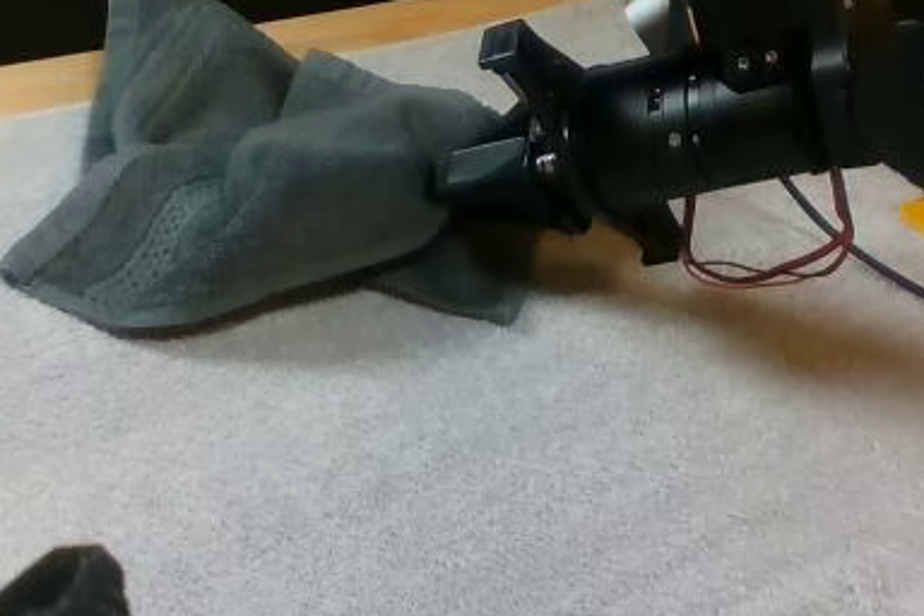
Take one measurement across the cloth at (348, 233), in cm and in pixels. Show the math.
Real size ≈ 23.6 cm
Edge pixels: (88, 138), (521, 297)
Size in the image = sqrt((521 - 88)^2 + (297 - 138)^2) = 461 px
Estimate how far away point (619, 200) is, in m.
0.635
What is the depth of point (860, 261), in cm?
77.9
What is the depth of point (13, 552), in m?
0.527
